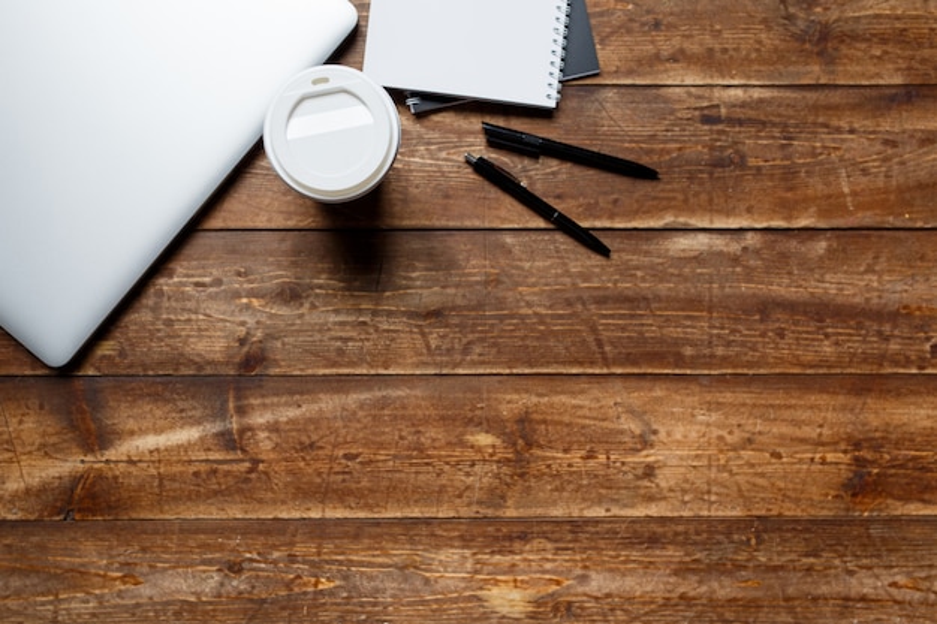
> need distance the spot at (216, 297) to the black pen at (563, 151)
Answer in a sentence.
The real-world distance between the spot at (216, 297) and the black pen at (563, 151) is approximately 28 centimeters.
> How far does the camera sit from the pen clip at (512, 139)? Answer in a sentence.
As far as I can tell, the pen clip at (512, 139) is 102 centimeters from the camera.
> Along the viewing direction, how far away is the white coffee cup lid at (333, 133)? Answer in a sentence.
From where the picture was taken, the white coffee cup lid at (333, 133) is about 95 centimeters away.
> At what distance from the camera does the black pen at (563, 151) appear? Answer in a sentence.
The black pen at (563, 151) has a depth from the camera of 102 centimeters.
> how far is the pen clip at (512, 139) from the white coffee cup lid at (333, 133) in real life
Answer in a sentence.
The straight-line distance between the white coffee cup lid at (333, 133) and the pen clip at (512, 139) is 14 centimeters.
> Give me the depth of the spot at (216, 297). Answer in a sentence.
From the lens, the spot at (216, 297) is about 102 centimeters away.
